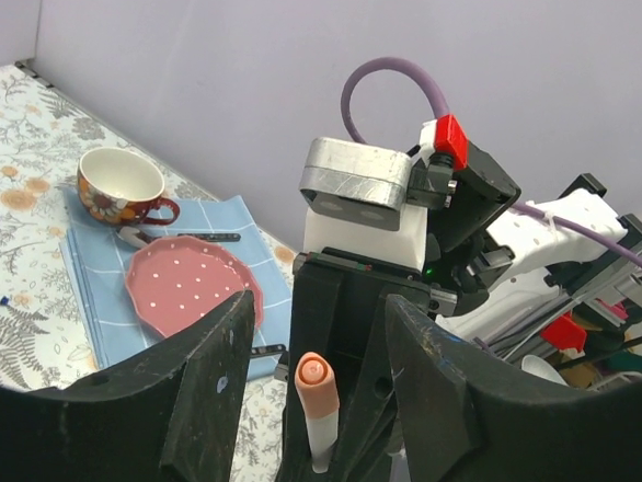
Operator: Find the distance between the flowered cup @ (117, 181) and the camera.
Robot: 629 millimeters
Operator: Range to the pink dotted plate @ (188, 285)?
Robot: 613 millimeters
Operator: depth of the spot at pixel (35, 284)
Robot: 504 millimeters
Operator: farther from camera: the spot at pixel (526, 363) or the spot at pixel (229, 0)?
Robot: the spot at pixel (526, 363)
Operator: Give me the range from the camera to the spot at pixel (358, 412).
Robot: 187 millimeters
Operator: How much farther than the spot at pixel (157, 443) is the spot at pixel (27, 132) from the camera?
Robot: 604 millimeters
